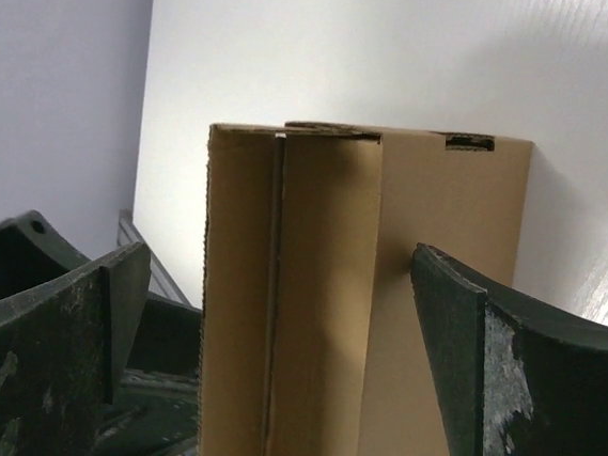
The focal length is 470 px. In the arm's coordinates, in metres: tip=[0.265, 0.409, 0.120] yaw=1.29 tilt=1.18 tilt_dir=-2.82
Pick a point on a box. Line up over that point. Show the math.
Box: at (331, 193)
Where the gripper would land: (294, 254)
Gap right in the image ≈ 0.016 m
Gap up in the image ≈ 0.019 m
Image right, in the arm's axes = (cos(yaw), sin(yaw)) = (cos(1.29), sin(1.29)) = (0.277, 0.961)
Image up, in the arm's axes = (-sin(yaw), cos(yaw)) = (-0.961, 0.277)
Move = gap right × image right + gap up × image up = 0.016 × (0.277, 0.961) + 0.019 × (-0.961, 0.277) = (-0.014, 0.021) m
Goal = tip + move = (0.265, 0.409) + (-0.014, 0.021) = (0.251, 0.430) m
Length of the move = √((-0.014)² + 0.021²) = 0.025 m
Lined up to begin with (within 0.02 m)? 0.025 ≥ 0.02, so no
